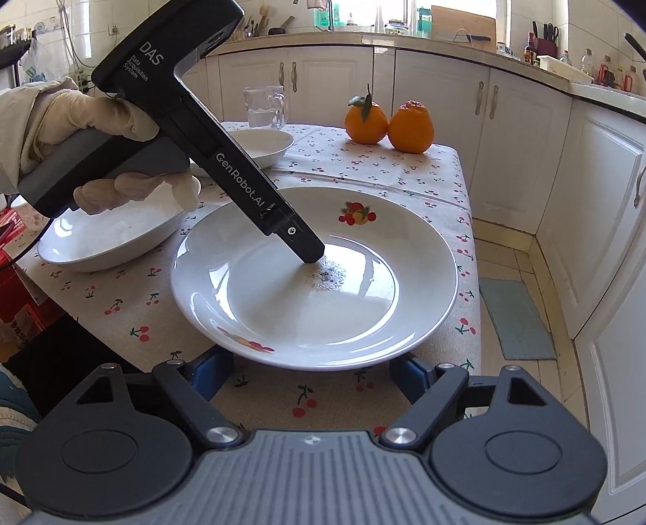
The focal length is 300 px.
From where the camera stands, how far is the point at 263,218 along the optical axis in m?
0.166

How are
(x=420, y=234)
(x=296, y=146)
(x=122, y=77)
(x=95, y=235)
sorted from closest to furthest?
(x=122, y=77), (x=420, y=234), (x=95, y=235), (x=296, y=146)

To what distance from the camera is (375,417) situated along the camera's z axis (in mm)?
131

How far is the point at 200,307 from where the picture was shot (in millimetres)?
148

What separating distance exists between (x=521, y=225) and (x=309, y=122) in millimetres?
1070

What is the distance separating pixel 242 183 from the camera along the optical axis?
15.3 centimetres

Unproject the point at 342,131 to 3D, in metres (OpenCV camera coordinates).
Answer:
(0.042, -0.270, 0.582)

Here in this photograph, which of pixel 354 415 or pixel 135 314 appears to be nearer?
pixel 354 415

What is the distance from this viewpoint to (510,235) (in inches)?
47.75

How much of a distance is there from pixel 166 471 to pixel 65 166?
17.5 cm

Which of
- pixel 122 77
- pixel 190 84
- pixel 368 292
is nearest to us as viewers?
pixel 122 77

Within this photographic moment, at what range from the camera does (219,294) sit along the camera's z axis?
0.183m

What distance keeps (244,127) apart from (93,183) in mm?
544

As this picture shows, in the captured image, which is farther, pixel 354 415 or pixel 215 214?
pixel 215 214

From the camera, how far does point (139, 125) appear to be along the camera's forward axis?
122 mm

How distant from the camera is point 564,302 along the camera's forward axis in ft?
2.572

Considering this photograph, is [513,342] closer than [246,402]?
No

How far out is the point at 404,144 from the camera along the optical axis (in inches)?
18.58

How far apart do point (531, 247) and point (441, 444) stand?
4.822 ft

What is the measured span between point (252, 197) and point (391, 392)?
12.7cm

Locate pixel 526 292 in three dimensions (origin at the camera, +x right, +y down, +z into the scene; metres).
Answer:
(0.810, 0.107, 1.003)

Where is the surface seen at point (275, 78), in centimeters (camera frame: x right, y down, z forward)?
(-20.2, -82.9, 116.9)

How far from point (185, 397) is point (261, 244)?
6.73 inches
